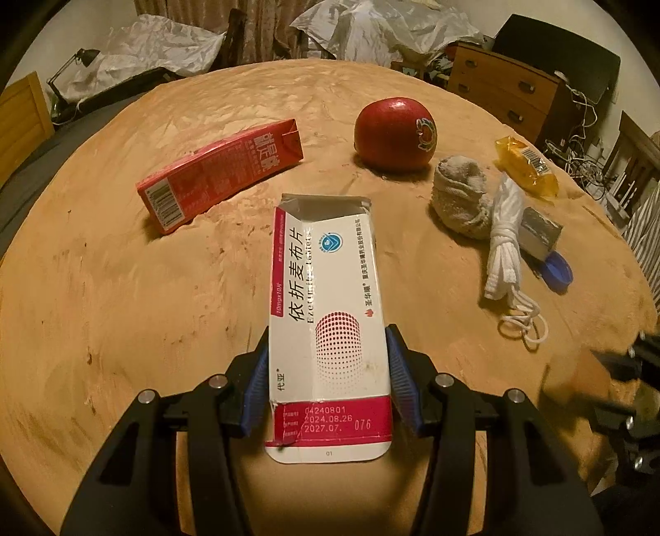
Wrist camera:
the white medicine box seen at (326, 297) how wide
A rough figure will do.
approx. 5 cm
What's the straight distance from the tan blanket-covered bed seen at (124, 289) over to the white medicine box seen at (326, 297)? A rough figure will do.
approx. 13 cm
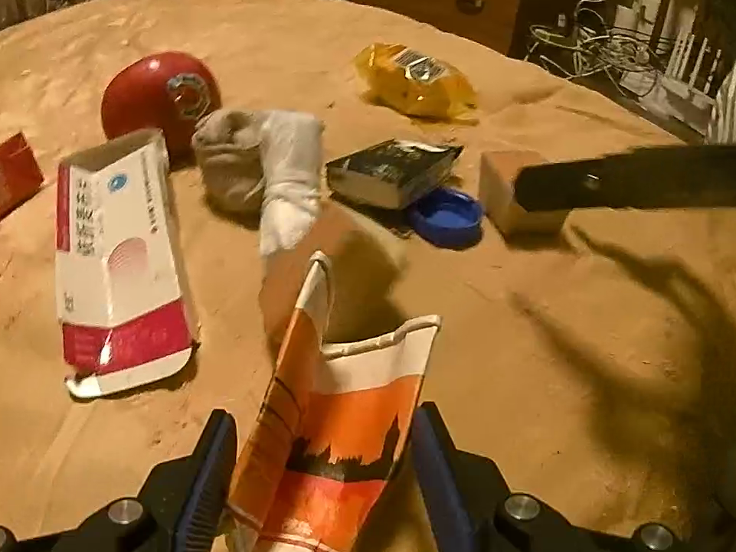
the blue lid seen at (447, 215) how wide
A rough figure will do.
approx. 4 cm
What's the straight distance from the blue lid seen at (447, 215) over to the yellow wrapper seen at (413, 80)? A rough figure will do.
approx. 14 cm
